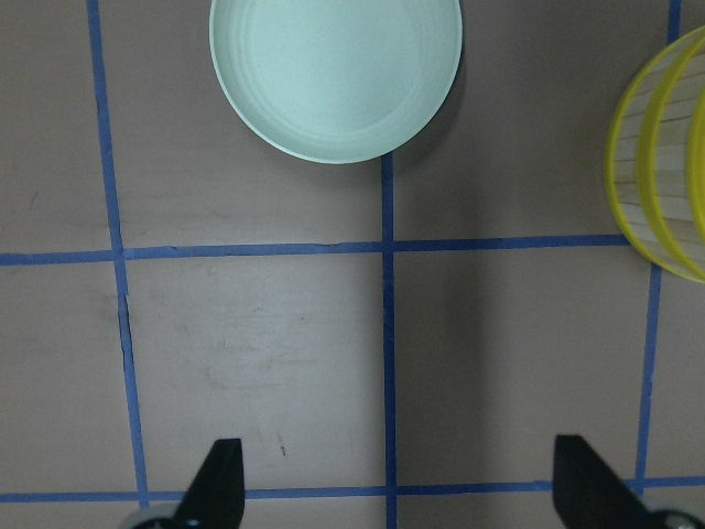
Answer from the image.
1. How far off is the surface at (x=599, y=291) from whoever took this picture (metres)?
It's 0.456 m away.
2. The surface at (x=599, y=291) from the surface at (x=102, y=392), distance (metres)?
Just about 0.462 m.
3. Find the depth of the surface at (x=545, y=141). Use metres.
The depth is 0.436 m.
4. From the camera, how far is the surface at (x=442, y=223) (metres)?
I'd estimate 0.446 m.
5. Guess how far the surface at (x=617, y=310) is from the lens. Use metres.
About 0.459 m.
